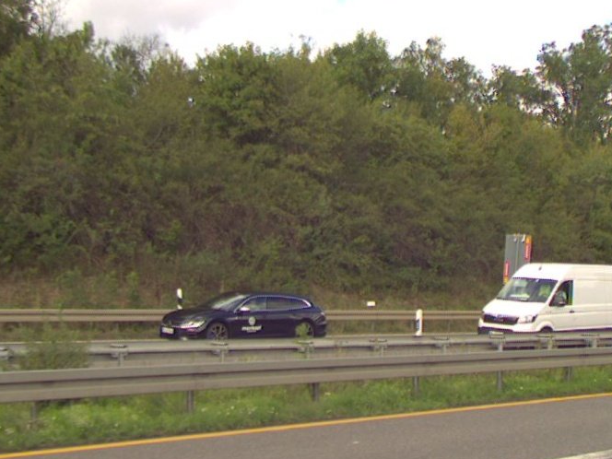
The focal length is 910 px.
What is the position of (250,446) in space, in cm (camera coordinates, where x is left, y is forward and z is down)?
(56, 909, 210)

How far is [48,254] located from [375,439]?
748 inches

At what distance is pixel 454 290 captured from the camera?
38288mm

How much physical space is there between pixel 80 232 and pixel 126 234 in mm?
1414

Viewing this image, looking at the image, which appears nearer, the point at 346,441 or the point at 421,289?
the point at 346,441

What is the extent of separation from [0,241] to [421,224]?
722 inches

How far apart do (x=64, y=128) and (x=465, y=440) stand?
21980 millimetres

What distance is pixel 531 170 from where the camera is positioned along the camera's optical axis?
47113mm

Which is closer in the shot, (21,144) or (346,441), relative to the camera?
(346,441)

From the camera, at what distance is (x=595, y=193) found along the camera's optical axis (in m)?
48.1

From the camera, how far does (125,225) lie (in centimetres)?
2958

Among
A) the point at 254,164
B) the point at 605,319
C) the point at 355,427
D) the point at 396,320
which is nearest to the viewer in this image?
the point at 355,427

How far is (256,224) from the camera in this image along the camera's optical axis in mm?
32869

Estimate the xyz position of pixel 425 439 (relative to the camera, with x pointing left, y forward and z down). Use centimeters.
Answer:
(-129, 970, 217)

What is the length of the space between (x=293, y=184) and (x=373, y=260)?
420 centimetres

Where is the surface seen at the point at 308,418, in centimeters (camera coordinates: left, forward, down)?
(-3, 1140, 230)

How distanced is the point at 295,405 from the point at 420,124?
108ft

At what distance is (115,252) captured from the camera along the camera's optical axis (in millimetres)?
28669

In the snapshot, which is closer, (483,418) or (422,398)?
(483,418)

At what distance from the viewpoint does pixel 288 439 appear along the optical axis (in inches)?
378

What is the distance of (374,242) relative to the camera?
35.1 meters

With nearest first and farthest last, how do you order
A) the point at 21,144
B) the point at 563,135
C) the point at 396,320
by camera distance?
the point at 21,144 → the point at 396,320 → the point at 563,135

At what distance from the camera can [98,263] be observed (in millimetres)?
28485
